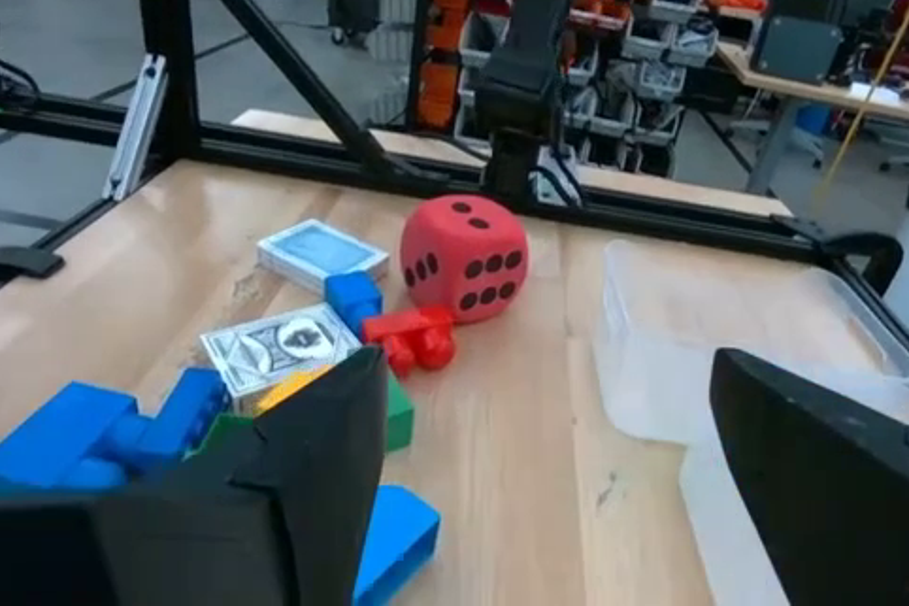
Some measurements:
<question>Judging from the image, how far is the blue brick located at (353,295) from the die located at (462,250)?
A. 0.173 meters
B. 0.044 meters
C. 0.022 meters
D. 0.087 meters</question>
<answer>D. 0.087 meters</answer>
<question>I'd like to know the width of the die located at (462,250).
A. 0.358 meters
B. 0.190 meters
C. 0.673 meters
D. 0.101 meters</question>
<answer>D. 0.101 meters</answer>
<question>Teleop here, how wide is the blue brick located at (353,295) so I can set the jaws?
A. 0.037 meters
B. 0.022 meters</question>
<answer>A. 0.037 meters</answer>
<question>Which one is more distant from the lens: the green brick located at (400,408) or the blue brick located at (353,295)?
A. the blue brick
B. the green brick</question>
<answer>A. the blue brick</answer>
